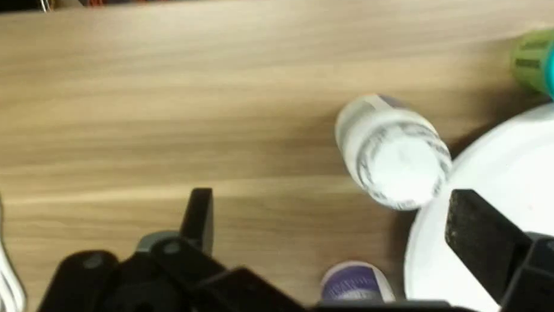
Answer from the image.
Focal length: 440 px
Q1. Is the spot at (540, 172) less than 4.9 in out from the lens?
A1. No.

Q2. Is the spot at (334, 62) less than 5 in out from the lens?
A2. No.

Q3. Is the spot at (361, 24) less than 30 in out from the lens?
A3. Yes.

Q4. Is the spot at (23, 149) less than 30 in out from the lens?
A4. Yes.

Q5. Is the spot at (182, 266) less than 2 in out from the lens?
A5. No.

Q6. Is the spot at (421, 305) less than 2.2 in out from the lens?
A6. No.

